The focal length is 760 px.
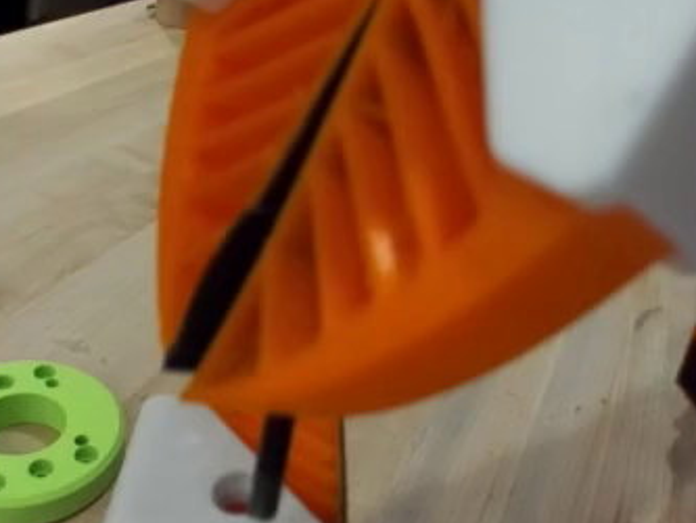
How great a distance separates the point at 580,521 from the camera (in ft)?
1.170

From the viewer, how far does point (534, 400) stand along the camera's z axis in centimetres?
42.6

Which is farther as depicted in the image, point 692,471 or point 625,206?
point 692,471

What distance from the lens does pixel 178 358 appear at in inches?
4.70

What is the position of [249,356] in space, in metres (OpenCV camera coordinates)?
(-0.014, 0.014, 0.108)

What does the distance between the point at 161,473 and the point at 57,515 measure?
0.701 feet

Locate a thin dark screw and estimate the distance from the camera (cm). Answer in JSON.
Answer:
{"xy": [270, 450], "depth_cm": 10.7}

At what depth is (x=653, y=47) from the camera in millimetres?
69

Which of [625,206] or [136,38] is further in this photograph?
[136,38]

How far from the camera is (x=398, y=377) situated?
0.092m

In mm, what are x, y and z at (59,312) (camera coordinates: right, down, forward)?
(-158, 28, 414)

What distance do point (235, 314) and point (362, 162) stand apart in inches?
1.12

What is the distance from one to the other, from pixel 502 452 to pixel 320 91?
31.4 centimetres

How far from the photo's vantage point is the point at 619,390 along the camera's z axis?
17.68 inches

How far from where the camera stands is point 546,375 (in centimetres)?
44.8

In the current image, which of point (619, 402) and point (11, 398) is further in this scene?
point (619, 402)

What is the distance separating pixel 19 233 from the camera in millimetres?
471
